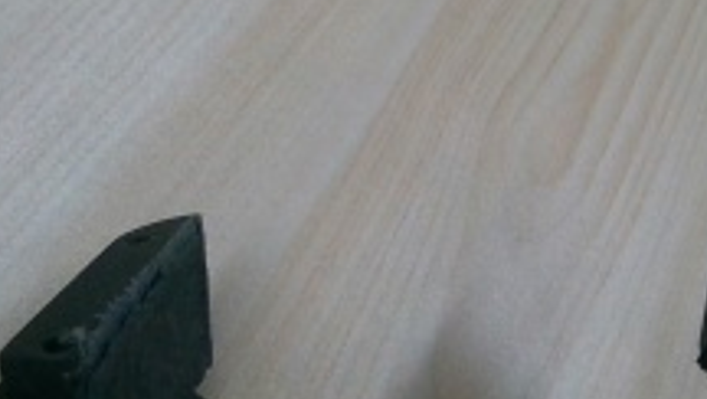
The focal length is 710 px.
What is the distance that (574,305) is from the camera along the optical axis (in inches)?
5.39

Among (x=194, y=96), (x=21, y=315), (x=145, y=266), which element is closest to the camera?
(x=145, y=266)

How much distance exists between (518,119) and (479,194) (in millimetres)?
22

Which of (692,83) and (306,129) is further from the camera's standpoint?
(692,83)

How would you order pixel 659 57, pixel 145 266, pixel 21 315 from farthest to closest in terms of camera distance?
pixel 659 57
pixel 21 315
pixel 145 266

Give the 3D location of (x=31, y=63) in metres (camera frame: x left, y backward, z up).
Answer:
(0.054, -0.123, 0.023)

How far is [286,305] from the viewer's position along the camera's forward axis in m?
0.120

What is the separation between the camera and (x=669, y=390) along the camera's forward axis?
0.136 metres

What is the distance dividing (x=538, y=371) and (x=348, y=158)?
0.053 m

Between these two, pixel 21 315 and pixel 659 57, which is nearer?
pixel 21 315

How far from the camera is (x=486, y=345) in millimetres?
128

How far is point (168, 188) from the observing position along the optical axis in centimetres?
12.2

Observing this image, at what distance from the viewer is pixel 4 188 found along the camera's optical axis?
0.375 ft

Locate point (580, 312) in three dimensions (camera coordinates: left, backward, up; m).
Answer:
(-0.045, -0.137, -0.022)

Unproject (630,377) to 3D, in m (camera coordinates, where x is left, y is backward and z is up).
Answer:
(-0.054, -0.134, -0.035)

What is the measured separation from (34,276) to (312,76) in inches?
2.40

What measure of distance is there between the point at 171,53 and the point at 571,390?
3.80 inches

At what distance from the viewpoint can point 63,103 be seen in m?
0.122

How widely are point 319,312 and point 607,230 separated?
65 mm

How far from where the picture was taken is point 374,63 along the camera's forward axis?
0.475 ft

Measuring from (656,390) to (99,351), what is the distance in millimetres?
110

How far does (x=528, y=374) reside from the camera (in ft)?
0.421

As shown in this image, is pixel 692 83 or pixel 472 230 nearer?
pixel 472 230
